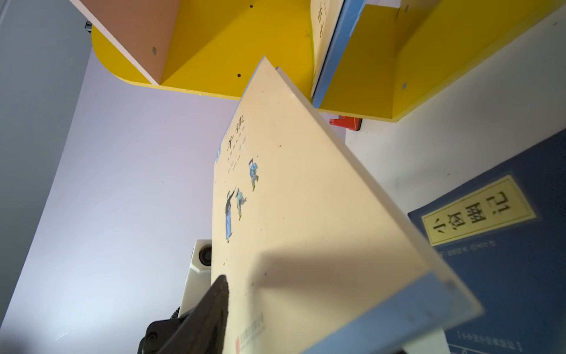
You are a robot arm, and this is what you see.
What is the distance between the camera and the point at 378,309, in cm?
6.5 centimetres
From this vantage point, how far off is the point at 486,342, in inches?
5.9 inches
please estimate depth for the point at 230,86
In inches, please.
13.0 inches
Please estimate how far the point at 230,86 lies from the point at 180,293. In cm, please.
58.7 centimetres
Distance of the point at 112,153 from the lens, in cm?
66.5 centimetres
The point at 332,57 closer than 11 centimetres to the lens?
nope
